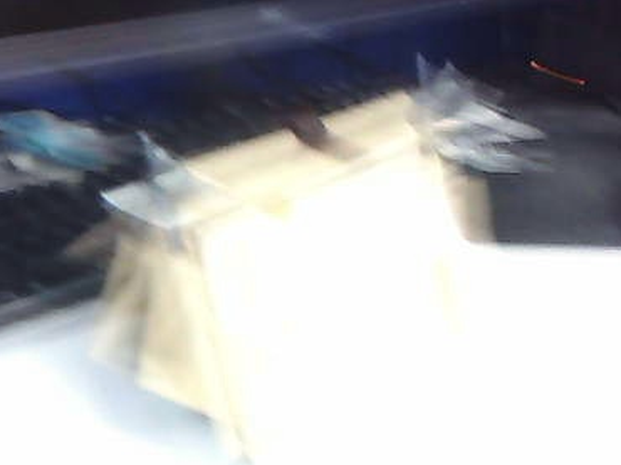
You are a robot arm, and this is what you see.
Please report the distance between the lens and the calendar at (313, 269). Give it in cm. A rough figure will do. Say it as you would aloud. thirty-eight centimetres
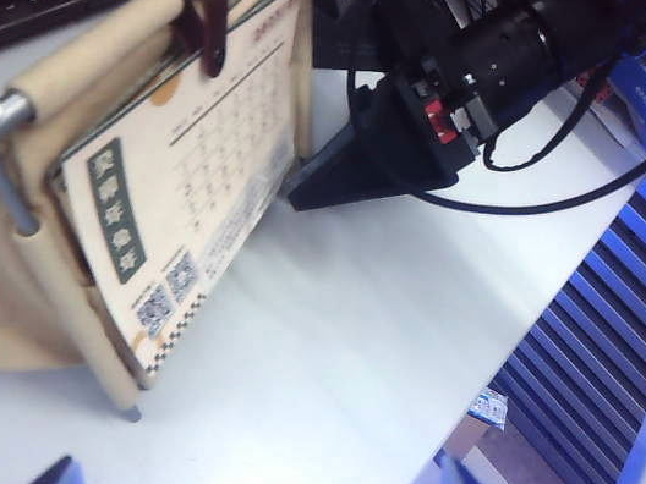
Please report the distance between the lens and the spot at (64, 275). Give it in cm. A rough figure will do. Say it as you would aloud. eighteen centimetres
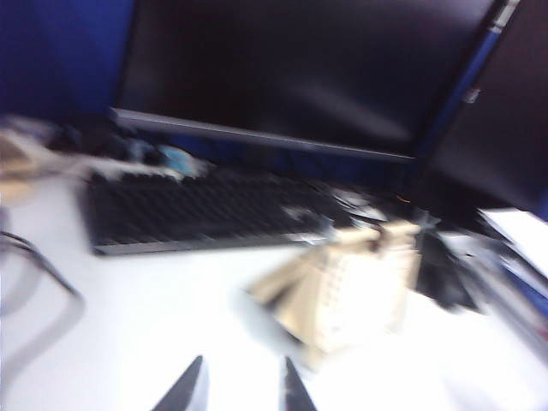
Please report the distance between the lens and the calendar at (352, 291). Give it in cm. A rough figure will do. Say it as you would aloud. forty-four centimetres
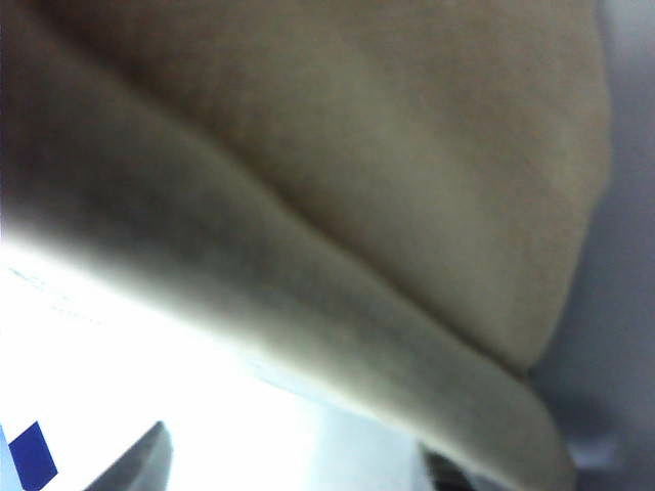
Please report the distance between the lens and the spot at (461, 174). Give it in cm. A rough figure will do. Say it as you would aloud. ten centimetres
